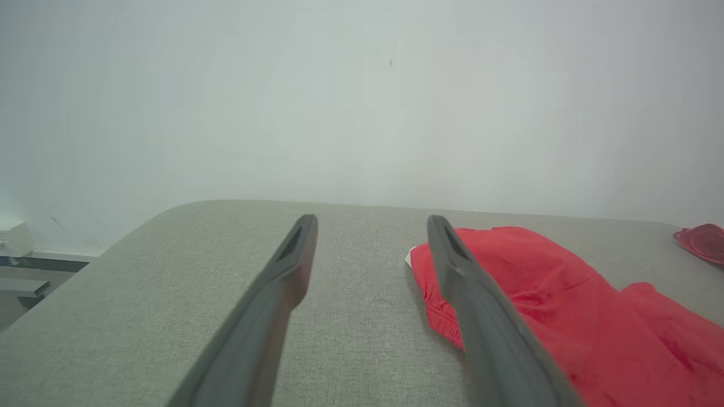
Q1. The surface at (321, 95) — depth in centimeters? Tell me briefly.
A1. Looks like 58.6 centimetres.

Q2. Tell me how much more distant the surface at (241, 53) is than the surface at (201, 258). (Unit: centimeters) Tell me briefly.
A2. It's 22.2 centimetres farther away.

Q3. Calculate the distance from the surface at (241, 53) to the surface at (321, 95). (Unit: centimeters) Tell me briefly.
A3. The distance is about 17.7 centimetres.

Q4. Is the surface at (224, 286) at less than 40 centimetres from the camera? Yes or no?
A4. yes

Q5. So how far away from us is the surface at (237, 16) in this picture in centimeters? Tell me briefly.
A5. Approximately 52.7 centimetres.

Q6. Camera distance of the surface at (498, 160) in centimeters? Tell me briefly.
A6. About 64.9 centimetres.

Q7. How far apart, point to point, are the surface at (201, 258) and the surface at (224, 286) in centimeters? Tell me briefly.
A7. It's about 6.8 centimetres.

